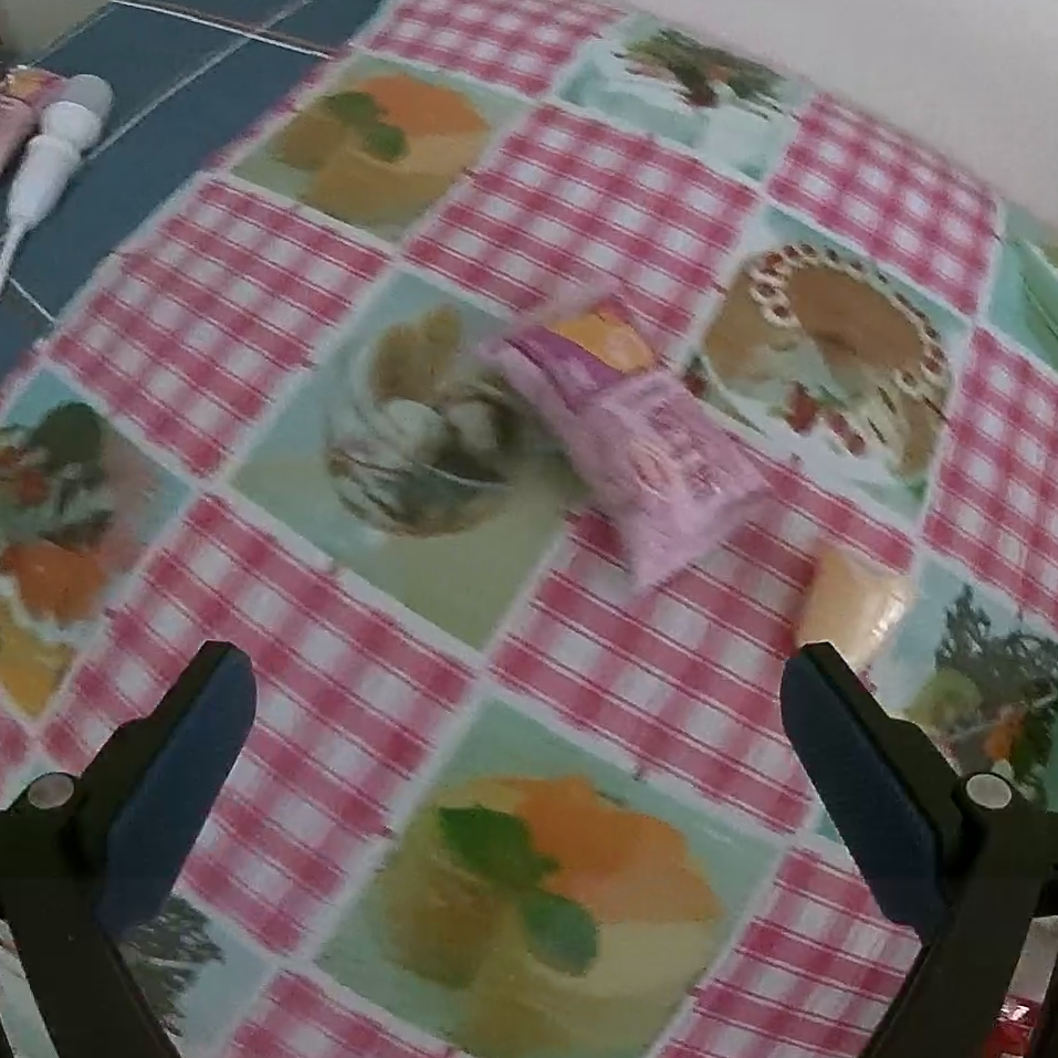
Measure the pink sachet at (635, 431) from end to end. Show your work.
True size ≈ 9.8 cm
Edges: (555, 304), (710, 549)
Size in pixels = √((710 - 555)² + (549 - 304)²) = 290 px
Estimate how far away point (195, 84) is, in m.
0.335
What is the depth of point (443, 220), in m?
0.285
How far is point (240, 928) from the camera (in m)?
0.170
